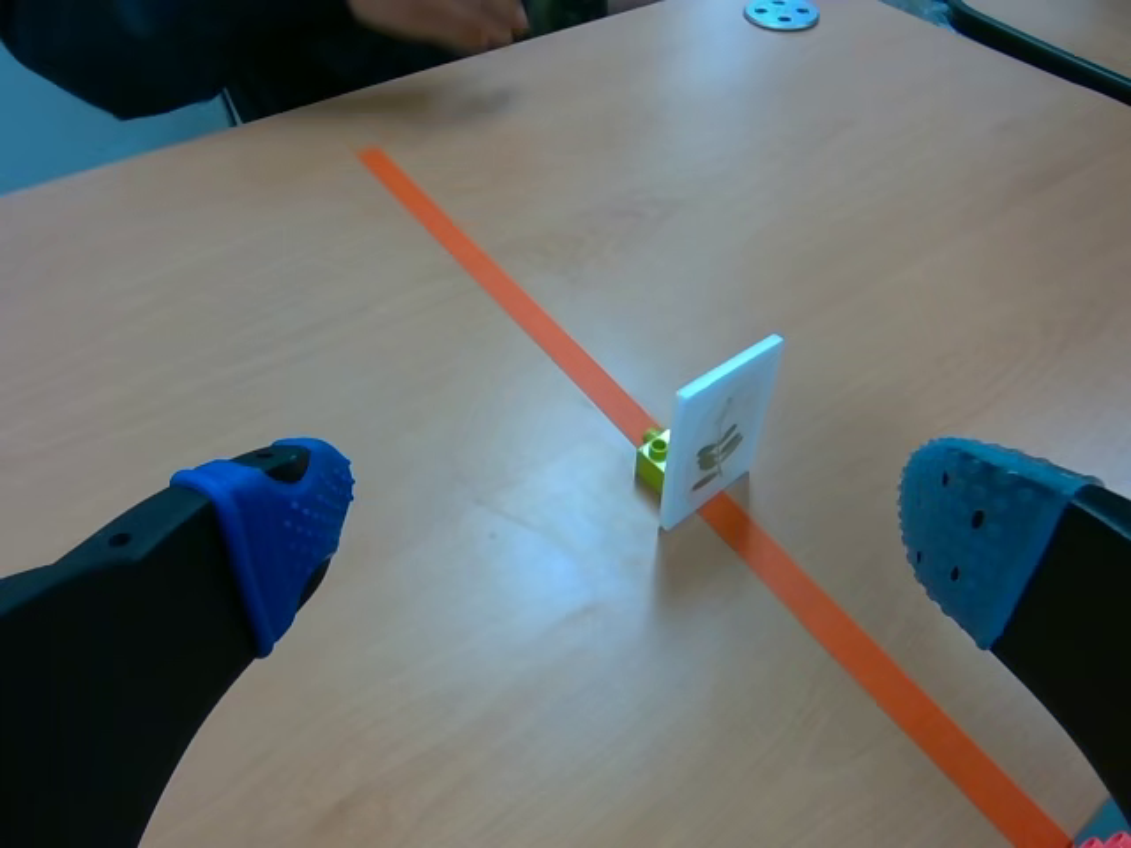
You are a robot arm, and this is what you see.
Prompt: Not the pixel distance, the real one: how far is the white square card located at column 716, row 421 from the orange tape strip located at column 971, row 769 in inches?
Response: ~6.8 inches.

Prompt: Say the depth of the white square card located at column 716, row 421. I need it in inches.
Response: ~11.9 inches.

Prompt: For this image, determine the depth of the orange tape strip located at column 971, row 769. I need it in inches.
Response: ~10.9 inches.

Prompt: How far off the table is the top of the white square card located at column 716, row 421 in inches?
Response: ~3.5 inches.

